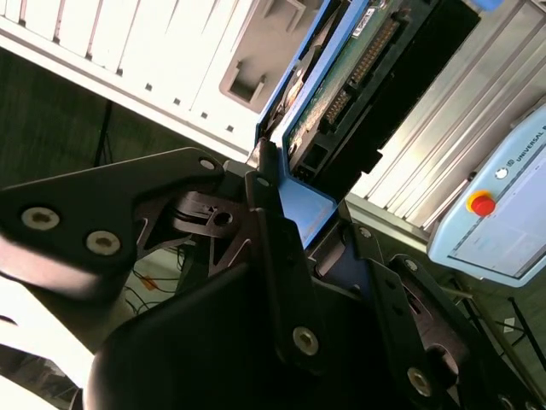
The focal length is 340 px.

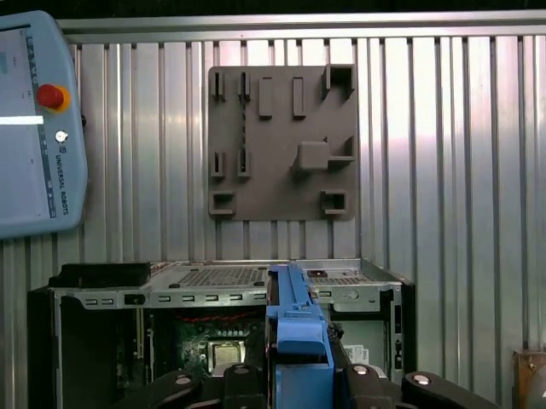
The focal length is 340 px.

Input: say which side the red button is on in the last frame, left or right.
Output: left
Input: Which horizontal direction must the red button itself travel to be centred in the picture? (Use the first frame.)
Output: left
